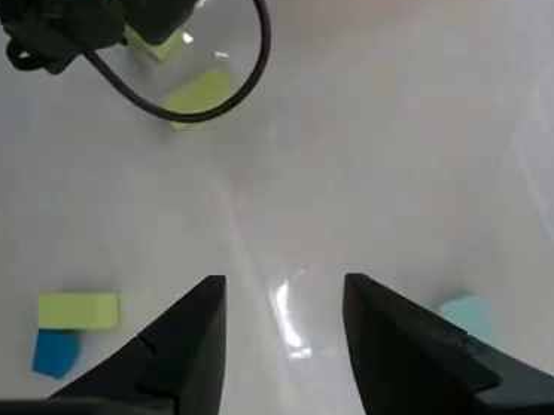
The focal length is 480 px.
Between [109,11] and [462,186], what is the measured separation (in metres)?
0.283

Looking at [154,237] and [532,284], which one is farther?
[154,237]

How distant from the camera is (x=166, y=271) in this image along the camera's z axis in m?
0.416

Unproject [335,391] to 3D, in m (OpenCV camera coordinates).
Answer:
(0.046, 0.145, 0.378)

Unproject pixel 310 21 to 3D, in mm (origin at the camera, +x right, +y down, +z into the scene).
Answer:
(29, -164, 433)

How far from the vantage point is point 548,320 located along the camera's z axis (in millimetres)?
362

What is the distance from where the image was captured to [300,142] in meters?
0.416

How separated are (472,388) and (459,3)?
16.54 inches

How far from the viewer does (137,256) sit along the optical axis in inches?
16.65

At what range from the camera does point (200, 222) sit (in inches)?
16.49

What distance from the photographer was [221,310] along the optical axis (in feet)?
0.288

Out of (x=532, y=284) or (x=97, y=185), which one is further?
(x=97, y=185)

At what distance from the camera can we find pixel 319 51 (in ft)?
1.401

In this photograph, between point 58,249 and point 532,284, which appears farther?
point 58,249

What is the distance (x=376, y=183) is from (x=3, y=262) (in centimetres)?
35.1

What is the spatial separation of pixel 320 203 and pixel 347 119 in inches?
2.91

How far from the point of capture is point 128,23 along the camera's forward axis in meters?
0.319
